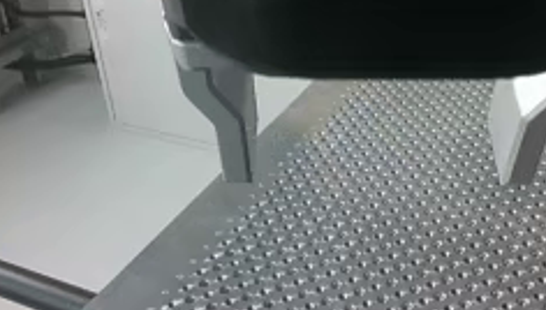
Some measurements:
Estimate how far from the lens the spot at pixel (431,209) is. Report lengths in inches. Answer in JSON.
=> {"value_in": 25.2}
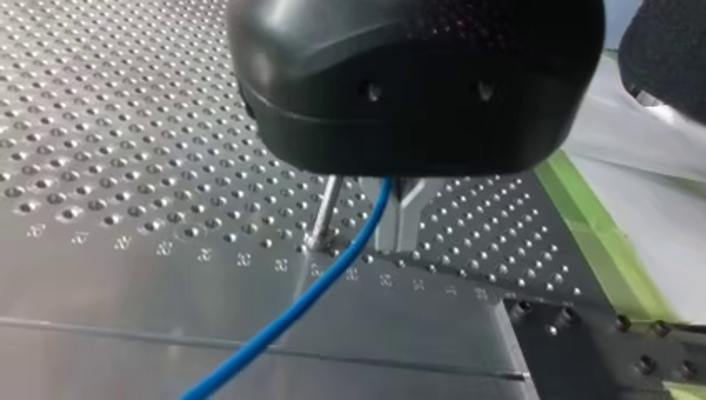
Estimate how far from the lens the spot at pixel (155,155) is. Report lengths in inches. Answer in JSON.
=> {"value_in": 12.4}
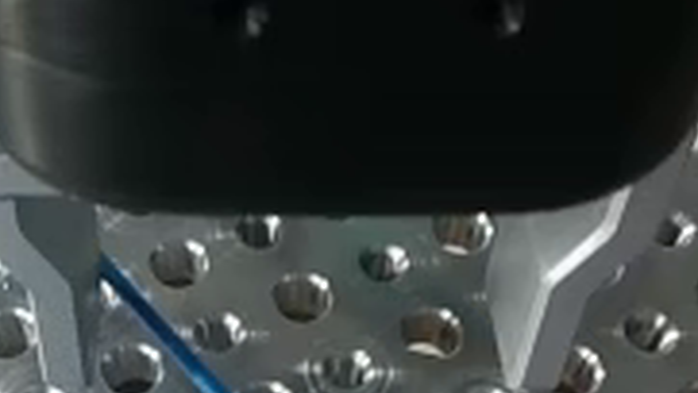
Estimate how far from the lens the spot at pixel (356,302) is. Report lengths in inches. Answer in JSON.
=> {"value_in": 7.0}
